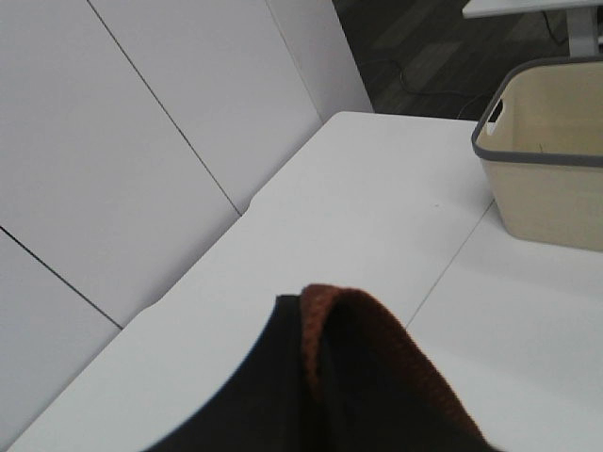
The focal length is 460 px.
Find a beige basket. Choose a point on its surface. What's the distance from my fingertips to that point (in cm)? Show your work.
Where the fingertips would meet: at (299, 327), depth ≈ 12.1 cm
Beige basket: at (545, 195), depth ≈ 69.1 cm
Forward = object depth − fingertip depth = 69.1 − 12.1 = 57.0 cm
Right of the fingertips ≈ 36.2 cm
Down from the fingertips ≈ -4.6 cm
Total distance = √(forward² + right² + down²) = √(57.0² + 36.2² + (-4.6)²) = 67.7 cm
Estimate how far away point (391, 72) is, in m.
3.319
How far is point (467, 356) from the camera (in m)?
0.693
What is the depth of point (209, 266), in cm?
111.3
